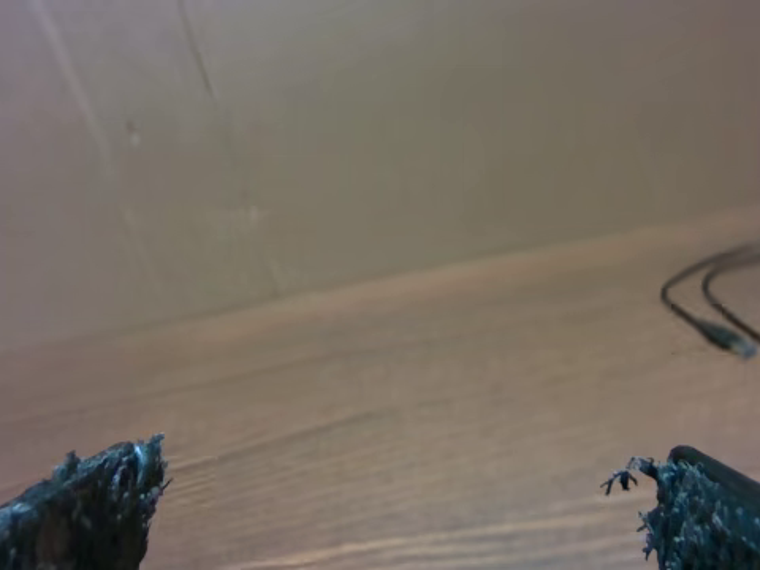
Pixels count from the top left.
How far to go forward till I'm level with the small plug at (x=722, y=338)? Around 27.2 cm to go.
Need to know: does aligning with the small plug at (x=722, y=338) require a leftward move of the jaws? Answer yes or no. No.
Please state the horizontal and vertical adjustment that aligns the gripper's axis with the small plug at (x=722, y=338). Shift 23.8 cm right and 13.3 cm down.
